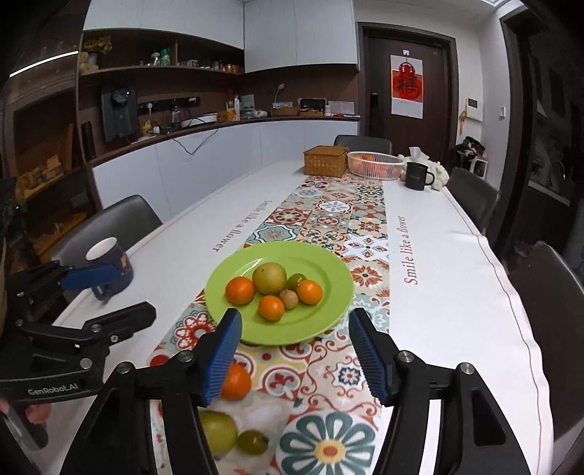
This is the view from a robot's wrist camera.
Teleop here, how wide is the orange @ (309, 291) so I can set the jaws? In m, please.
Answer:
0.035m or so.
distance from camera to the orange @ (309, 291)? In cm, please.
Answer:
It's 29.4cm away.
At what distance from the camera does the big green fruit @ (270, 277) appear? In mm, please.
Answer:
I'd estimate 301mm.
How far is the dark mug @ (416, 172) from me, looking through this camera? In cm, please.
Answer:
71.4cm or so.
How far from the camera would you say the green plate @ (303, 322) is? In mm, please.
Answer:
273mm.
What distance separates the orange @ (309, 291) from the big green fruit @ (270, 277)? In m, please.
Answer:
I'd say 0.055m.
